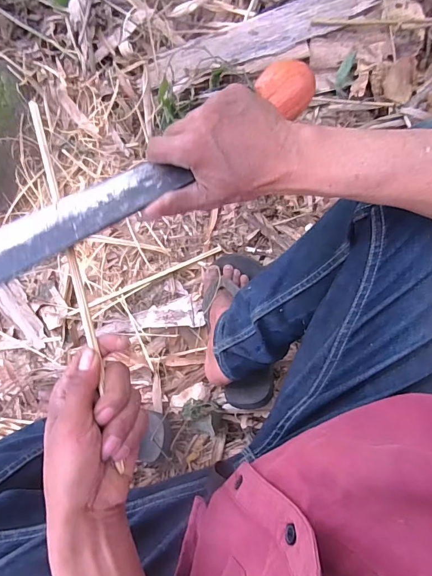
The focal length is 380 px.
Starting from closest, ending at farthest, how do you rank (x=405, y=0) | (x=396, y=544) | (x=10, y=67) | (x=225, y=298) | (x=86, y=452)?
(x=396, y=544) < (x=86, y=452) < (x=225, y=298) < (x=405, y=0) < (x=10, y=67)

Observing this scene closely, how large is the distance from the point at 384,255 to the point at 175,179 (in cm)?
19.9

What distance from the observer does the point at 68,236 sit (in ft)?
0.938

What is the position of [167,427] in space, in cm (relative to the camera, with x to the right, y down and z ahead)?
(-8.0, 22.8, 60.9)

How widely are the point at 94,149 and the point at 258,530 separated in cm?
72.2

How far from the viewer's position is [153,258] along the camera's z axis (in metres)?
0.712

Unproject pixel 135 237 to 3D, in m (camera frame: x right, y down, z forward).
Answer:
(-0.151, -0.092, 0.700)

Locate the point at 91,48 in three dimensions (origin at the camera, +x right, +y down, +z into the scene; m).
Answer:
(-0.267, -0.509, 0.817)

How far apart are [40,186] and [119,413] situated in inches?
24.55

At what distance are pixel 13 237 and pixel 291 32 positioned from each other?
671mm

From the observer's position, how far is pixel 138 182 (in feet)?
1.018

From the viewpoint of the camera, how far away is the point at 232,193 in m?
0.306

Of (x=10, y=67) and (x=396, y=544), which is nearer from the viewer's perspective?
(x=396, y=544)

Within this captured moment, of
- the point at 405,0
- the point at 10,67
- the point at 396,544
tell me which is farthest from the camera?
the point at 10,67

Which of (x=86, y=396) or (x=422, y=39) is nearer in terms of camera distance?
(x=86, y=396)

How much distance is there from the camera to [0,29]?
2.898 feet

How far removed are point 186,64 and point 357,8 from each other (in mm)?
313

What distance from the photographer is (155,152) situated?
0.305 meters

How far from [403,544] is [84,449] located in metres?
0.192

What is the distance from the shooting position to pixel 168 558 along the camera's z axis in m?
0.338

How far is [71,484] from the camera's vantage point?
0.784ft

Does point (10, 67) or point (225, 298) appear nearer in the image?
point (225, 298)

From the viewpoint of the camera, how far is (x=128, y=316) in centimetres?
67.4
